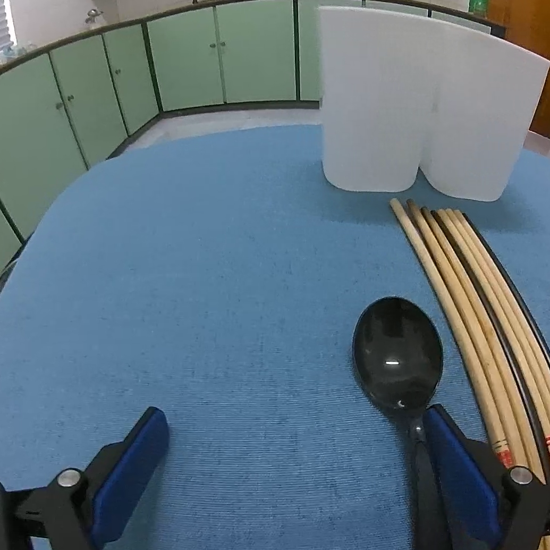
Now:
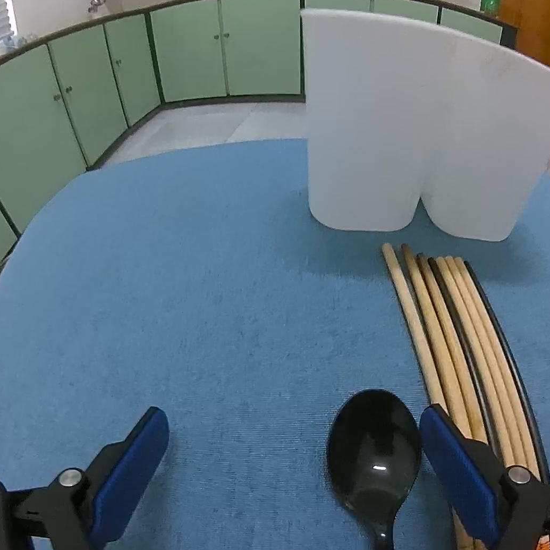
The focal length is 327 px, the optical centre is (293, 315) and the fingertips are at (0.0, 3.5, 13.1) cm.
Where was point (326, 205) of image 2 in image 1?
[340, 168]
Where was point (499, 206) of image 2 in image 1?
[490, 169]
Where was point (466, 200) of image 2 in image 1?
[459, 163]
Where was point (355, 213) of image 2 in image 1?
[365, 175]
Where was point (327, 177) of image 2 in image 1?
[341, 144]
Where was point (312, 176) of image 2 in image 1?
[327, 148]
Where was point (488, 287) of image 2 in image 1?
[486, 233]
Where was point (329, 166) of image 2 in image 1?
[342, 135]
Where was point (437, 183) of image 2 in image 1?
[434, 150]
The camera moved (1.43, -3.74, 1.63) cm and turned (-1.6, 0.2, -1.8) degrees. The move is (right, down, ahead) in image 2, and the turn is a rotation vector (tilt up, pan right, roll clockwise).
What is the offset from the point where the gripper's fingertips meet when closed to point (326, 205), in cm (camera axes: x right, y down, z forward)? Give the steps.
Match in image 1: (340, 168)
Lens distortion: too large to triangulate
Depth ~ 17.5 cm
Right of the camera ~ 1.8 cm
Down from the camera ~ -6.2 cm
Offset = (right, down, depth) - fingertips = (1.8, -6.2, 17.5) - (0.0, 3.5, 13.1) = (1.8, -9.7, 4.4) cm
Between the fingers? no
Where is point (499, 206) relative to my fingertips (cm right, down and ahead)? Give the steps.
Match in image 1: (490, 169)
Lens distortion: too large to triangulate
Depth ~ 15.8 cm
Right of the camera ~ 12.2 cm
Down from the camera ~ -6.5 cm
Offset = (right, down, depth) - fingertips = (12.2, -6.5, 15.8) - (0.0, 3.5, 13.1) = (12.2, -10.0, 2.7) cm
Between the fingers? no
